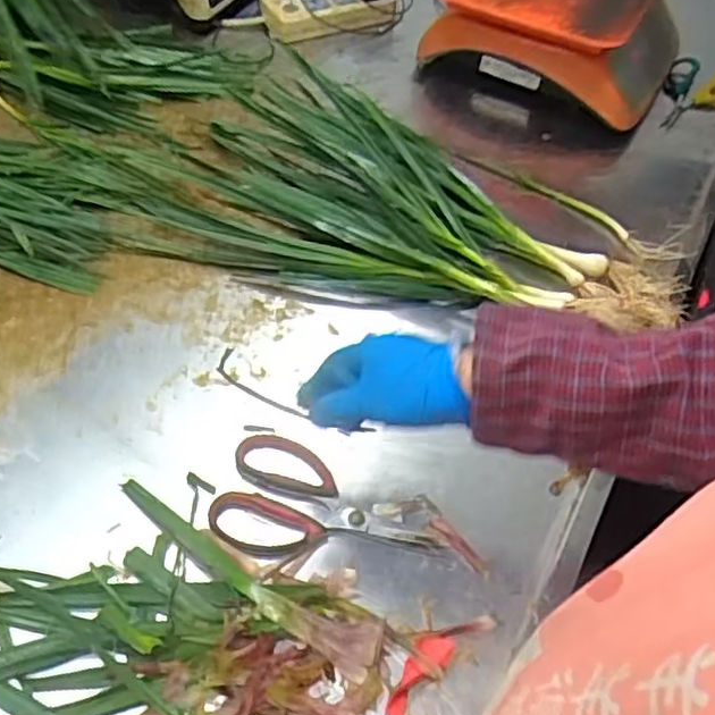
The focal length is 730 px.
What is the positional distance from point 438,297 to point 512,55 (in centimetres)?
37.6

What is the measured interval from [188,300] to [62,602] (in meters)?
0.322

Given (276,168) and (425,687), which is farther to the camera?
(276,168)

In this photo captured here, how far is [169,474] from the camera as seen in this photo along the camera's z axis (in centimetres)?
61.2

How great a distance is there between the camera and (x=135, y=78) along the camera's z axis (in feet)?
3.018

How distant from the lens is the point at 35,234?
72.9cm

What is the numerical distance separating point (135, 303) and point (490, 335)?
1.335ft

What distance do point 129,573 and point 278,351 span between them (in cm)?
25.0

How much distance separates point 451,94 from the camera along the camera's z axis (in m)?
0.989

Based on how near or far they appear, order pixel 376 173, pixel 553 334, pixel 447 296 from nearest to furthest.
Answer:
pixel 553 334 < pixel 447 296 < pixel 376 173

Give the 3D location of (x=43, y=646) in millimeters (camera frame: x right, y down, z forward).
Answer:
(-224, 206, 497)

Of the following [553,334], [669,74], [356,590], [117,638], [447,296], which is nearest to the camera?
[553,334]

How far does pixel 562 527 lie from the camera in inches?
24.04

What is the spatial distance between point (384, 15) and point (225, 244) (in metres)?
0.514

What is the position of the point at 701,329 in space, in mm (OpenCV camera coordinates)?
(195, -15, 435)

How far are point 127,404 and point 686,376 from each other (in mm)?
454

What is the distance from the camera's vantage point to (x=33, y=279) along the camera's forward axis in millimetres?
737

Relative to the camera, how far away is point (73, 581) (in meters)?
0.535

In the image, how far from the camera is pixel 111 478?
23.87 inches

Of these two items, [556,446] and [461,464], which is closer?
[556,446]

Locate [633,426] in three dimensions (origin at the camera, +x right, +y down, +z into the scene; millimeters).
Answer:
(160, 41, 440)

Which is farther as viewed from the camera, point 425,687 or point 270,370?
point 270,370

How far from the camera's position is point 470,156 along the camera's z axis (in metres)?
0.911
